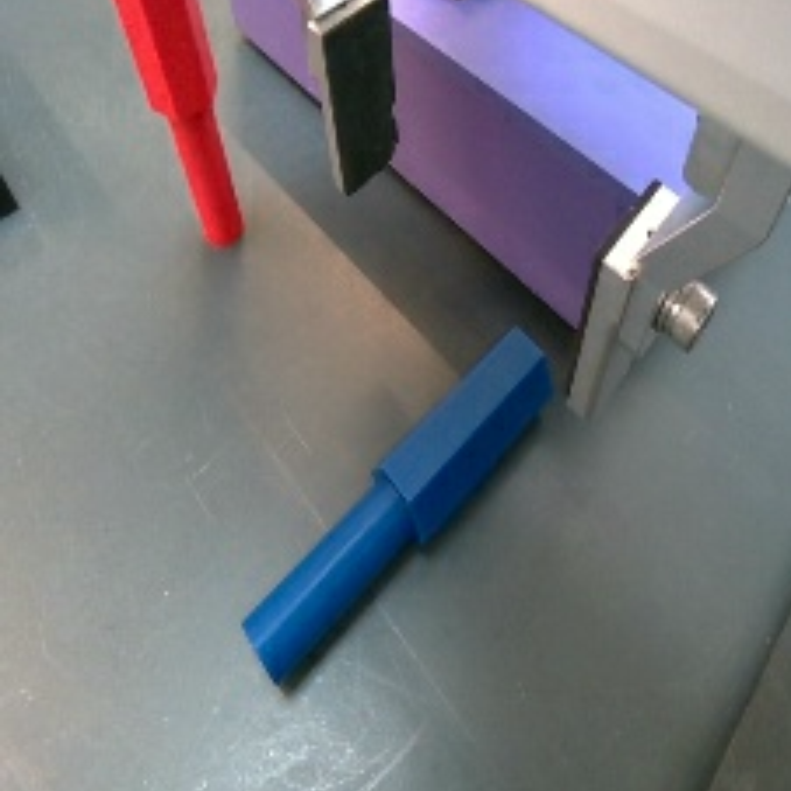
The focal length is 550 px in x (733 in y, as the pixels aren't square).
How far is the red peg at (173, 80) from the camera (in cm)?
16.4
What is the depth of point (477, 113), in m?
0.178
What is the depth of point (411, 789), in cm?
13.0
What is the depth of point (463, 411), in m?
0.155
